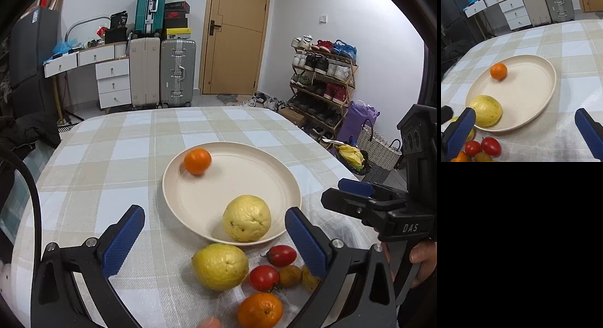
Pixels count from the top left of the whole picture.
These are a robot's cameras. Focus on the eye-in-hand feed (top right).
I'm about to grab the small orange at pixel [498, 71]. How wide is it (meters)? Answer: 0.042 meters
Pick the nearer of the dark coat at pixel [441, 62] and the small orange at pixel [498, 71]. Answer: The small orange
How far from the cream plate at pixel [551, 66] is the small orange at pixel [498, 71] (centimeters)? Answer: 11.8 centimeters
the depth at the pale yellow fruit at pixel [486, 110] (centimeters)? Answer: 17.6 centimeters
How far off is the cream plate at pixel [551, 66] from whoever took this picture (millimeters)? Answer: 236 millimeters
